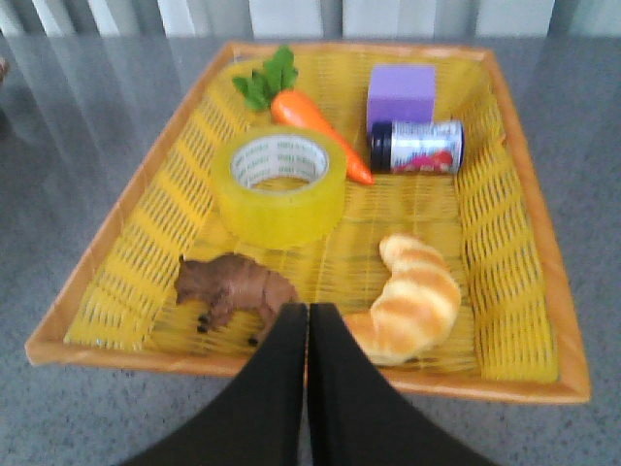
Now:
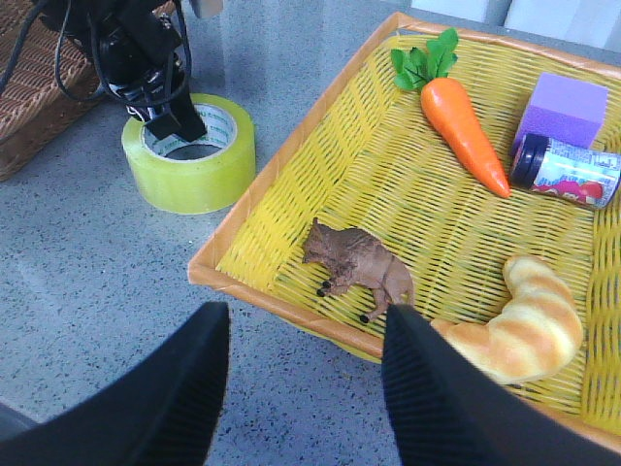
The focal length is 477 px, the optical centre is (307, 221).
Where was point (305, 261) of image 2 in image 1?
[179, 302]
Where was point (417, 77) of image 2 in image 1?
[265, 96]
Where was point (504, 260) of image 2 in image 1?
[379, 243]
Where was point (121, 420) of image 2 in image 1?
on the gripper
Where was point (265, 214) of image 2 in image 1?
[119, 266]
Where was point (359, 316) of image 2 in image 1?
[247, 341]
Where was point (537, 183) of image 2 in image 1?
[393, 164]
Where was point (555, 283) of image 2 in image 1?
[423, 251]
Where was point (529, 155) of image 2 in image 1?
[378, 142]
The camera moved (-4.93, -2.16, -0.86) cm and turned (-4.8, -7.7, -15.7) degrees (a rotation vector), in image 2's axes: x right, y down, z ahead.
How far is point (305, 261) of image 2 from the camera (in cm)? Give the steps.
Match in image 1: (179, 302)
Lens distortion: small
Without the rotation = (179, 302) rotated by (4.8, 7.7, 15.7) degrees = (235, 232)
Shift in x = 235 - 305 = -70 px
Pixels from centre = 235 - 307 = -72 px
Depth = (focal length * move right - pixels from centre * move ahead) / shift = (477 * (-4.93) - (-72) * (-0.86)) / (-70) = (-2351.61 - 61.92) / (-70) = -2413.53 / (-70) = 34.5 cm
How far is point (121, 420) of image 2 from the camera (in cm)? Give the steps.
Match in image 1: it moves with the camera, so can't triangulate
Estimated depth ~ 6.5 cm
